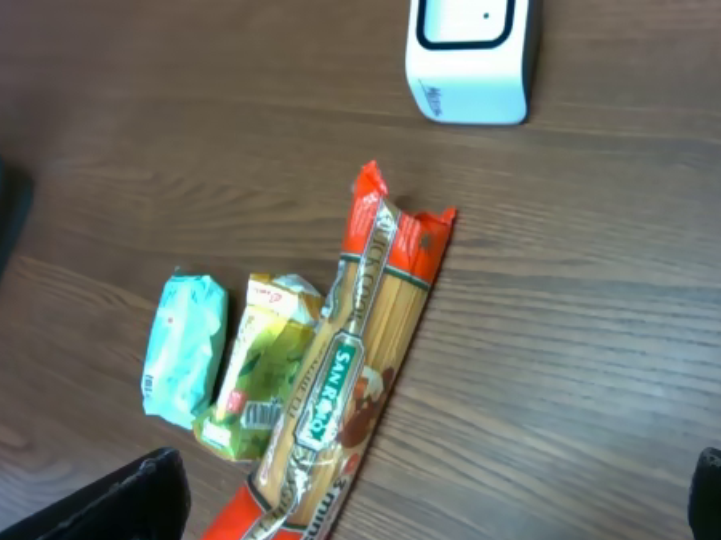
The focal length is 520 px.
Query: i need the depth for the barcode label located at column 260, row 415
Result: About 373mm.
Query: do i go right to grab the barcode label located at column 260, row 415?
Result: No.
